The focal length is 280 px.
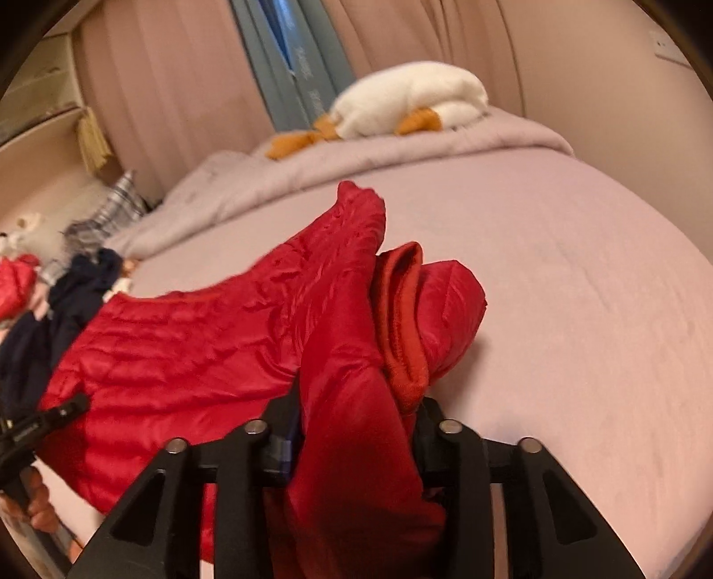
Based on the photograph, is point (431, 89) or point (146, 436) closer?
point (146, 436)

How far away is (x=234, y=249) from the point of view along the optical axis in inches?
20.09

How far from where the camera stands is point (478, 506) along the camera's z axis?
0.046 meters

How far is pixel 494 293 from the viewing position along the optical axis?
24.2 centimetres

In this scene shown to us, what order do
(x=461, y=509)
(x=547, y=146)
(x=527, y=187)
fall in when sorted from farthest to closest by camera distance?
(x=547, y=146), (x=527, y=187), (x=461, y=509)

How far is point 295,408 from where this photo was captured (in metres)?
0.086

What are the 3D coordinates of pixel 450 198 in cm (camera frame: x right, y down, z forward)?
(15.7, -17.9, 41.0)

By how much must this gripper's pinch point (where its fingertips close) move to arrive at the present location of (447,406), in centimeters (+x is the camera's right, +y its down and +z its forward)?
(6.5, 3.4, 5.0)

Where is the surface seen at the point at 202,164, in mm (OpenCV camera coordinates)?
(-782, -732, 1110)

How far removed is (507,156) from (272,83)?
3.587 feet

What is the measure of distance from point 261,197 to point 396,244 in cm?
46.0

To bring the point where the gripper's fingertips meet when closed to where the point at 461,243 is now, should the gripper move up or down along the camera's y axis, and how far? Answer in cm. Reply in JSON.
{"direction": "up", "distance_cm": 11.4}

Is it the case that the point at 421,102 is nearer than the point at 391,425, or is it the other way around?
the point at 391,425

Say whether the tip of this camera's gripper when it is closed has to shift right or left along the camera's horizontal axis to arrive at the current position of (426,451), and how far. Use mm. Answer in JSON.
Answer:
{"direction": "right", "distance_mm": 20}

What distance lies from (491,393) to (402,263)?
12.5 centimetres

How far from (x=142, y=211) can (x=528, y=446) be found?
5.073 ft

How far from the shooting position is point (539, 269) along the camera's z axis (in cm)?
24.6

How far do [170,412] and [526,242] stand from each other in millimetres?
400

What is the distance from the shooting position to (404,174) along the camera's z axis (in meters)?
0.545

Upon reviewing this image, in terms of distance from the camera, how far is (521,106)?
931 mm

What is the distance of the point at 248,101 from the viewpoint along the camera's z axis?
3.192 ft

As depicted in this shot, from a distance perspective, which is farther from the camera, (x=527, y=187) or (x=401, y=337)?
(x=527, y=187)

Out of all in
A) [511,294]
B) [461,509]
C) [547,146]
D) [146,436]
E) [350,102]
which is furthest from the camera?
[350,102]

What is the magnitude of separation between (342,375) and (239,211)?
709 millimetres

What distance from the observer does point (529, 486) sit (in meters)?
0.050

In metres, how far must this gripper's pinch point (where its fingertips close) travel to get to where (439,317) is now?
0.050

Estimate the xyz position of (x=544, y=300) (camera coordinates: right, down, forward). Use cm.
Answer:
(18.0, -0.6, 21.6)
